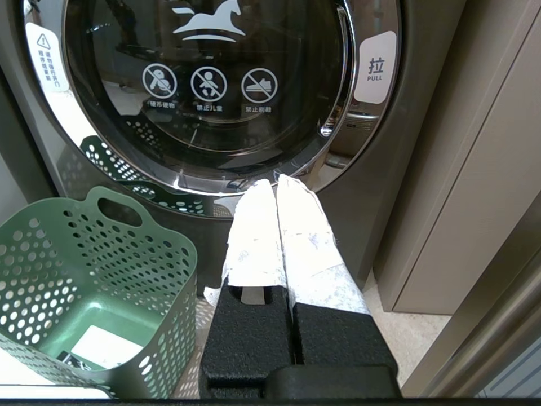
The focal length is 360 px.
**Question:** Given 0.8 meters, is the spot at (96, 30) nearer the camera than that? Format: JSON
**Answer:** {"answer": true}

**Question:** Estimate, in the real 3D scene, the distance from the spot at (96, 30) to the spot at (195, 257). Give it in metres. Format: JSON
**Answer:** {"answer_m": 0.38}

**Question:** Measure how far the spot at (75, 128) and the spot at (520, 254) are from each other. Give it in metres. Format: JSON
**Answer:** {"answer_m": 0.61}

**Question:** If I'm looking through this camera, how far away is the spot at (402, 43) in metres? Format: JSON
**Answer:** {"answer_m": 0.50}

